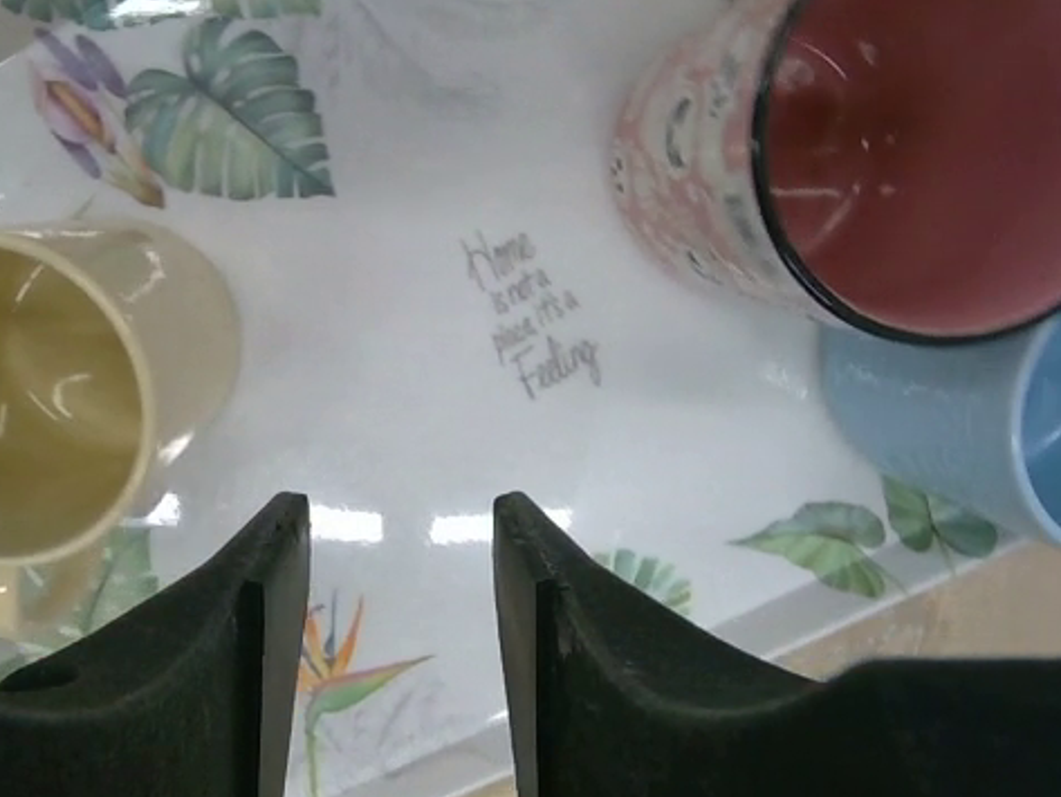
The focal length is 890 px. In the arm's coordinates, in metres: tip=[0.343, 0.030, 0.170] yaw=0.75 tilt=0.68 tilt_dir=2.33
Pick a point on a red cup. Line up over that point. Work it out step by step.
Red cup: at (873, 156)
Where the gripper would land: (405, 367)
Gap right in the picture ≈ 0.142 m
Gap up in the picture ≈ 0.067 m
Picture right, in the arm's axes = (cos(yaw), sin(yaw)) = (cos(0.75), sin(0.75)) = (0.732, 0.682)
Picture up, in the arm's axes = (-sin(yaw), cos(yaw)) = (-0.682, 0.732)
Move = gap right × picture right + gap up × picture up = 0.142 × (0.732, 0.682) + 0.067 × (-0.682, 0.732) = (0.058, 0.146) m
Target = tip + move = (0.343, 0.030) + (0.058, 0.146) = (0.401, 0.176) m
Length of the move = √(0.058² + 0.146²) = 0.157 m
Lined up to begin with (within 0.02 m)? 0.157 ≥ 0.02, so no
